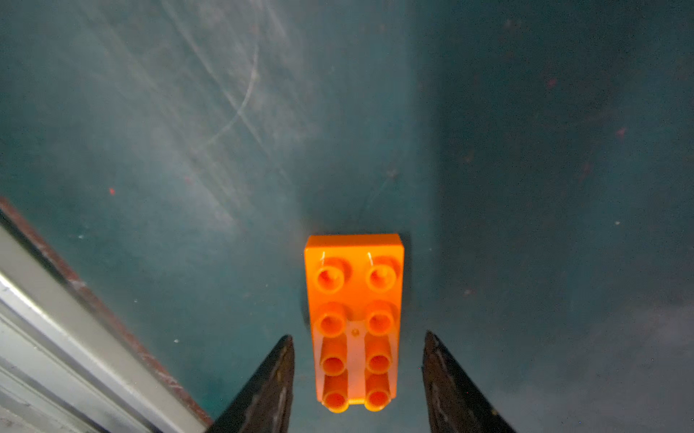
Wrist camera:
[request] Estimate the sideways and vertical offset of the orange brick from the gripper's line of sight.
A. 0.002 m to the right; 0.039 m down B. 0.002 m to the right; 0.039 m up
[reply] B
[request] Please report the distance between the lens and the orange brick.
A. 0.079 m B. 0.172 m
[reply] A
